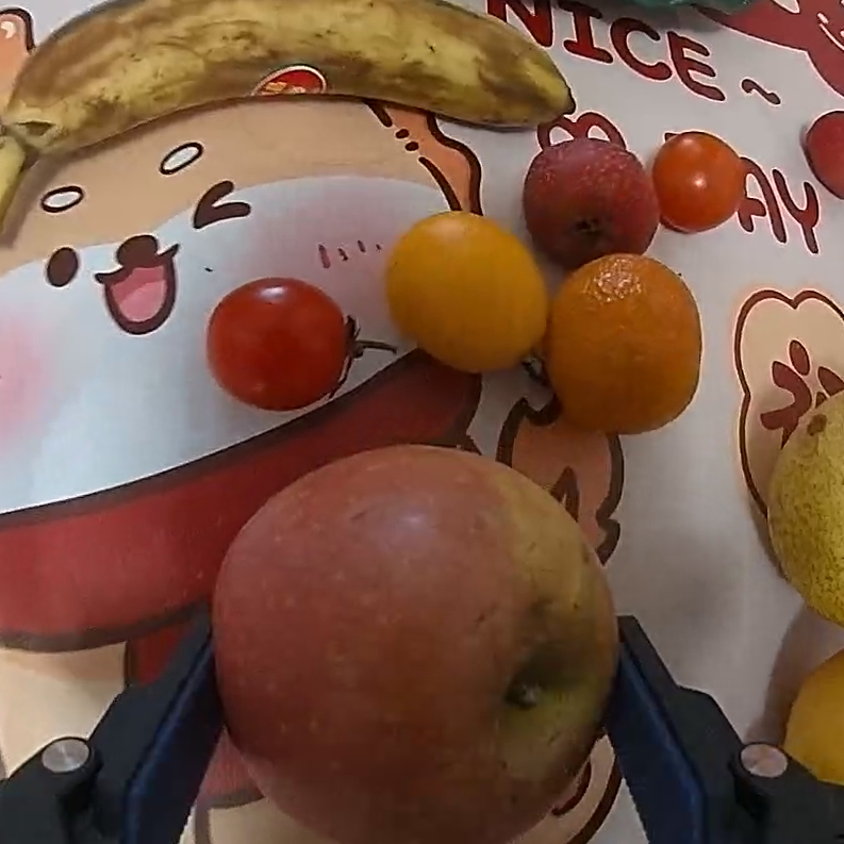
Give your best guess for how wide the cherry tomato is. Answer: Close to 28 millimeters.
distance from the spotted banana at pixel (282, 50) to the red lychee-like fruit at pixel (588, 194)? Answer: It's about 79 millimeters.
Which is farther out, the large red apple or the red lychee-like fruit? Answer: I'd go with the red lychee-like fruit.
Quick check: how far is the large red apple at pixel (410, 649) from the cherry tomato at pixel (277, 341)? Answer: Estimated: 68 millimeters.
